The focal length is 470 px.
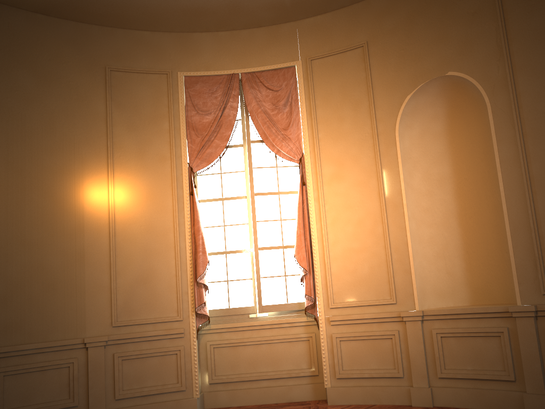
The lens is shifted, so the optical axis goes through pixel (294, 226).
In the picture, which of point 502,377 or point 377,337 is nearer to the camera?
point 502,377

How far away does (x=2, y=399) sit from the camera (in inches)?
165

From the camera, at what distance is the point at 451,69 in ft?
15.0

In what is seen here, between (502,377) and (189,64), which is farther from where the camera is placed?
(189,64)

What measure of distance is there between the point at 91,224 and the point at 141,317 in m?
1.08

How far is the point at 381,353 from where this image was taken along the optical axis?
4728 millimetres

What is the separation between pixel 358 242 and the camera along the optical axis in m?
4.94

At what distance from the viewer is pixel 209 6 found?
5.06 metres

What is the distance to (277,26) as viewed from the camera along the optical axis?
18.0ft

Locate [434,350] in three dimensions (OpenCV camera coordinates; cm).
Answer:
(133, 118, 449)

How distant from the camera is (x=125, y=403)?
4.71m

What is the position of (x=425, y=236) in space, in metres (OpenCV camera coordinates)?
(1.35, 0.10, 4.86)

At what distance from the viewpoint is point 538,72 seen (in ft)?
13.0

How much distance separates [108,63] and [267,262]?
2815 mm

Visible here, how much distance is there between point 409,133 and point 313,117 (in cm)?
106

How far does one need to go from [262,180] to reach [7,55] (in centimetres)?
285

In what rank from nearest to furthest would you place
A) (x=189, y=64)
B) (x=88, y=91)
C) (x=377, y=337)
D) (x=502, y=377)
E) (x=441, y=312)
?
1. (x=502, y=377)
2. (x=441, y=312)
3. (x=377, y=337)
4. (x=88, y=91)
5. (x=189, y=64)

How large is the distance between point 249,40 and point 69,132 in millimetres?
2263

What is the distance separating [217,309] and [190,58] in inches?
114

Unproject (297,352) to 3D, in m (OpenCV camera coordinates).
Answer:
(0.04, 1.38, 5.19)

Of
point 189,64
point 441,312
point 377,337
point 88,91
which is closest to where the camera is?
point 441,312

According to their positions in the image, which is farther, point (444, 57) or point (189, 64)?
point (189, 64)

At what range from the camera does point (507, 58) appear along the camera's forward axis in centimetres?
417
